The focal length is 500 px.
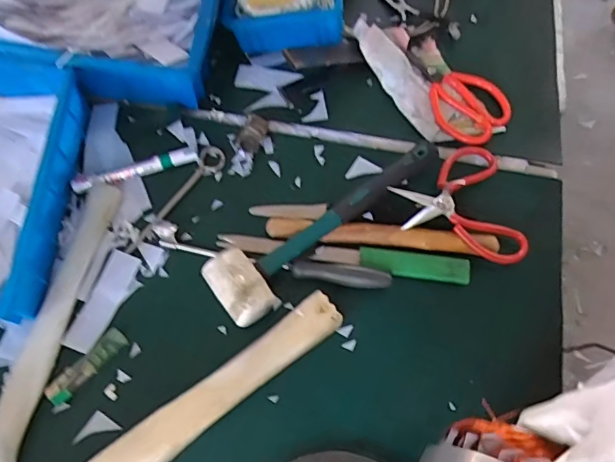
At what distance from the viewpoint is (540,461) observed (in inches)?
13.37

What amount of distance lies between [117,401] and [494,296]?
399 mm

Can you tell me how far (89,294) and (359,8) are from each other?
0.491 metres

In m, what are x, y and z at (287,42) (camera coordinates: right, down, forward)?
(-0.024, -0.230, 0.615)

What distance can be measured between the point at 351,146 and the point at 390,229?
0.403ft

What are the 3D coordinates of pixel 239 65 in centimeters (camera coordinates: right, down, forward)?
(-8.5, -20.7, 63.2)

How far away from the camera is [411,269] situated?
0.537m

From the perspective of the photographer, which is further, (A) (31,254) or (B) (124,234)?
(B) (124,234)

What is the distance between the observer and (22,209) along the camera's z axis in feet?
1.742

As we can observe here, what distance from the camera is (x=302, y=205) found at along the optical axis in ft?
1.858

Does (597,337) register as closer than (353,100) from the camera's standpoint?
No

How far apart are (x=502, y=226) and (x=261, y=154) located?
0.283 metres

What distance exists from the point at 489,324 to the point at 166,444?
33.7 centimetres

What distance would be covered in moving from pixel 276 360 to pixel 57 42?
0.398 metres

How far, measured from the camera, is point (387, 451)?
481mm

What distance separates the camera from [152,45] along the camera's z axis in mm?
558

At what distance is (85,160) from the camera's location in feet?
1.915

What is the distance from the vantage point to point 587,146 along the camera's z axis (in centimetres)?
139.0

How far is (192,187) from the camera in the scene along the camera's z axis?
0.581 m

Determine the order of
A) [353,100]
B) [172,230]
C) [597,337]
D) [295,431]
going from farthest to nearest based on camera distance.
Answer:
[597,337] → [353,100] → [172,230] → [295,431]

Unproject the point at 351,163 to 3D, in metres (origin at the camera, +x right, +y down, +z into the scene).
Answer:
(0.052, -0.079, 0.592)

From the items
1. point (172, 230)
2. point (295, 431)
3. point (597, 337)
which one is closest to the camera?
point (295, 431)
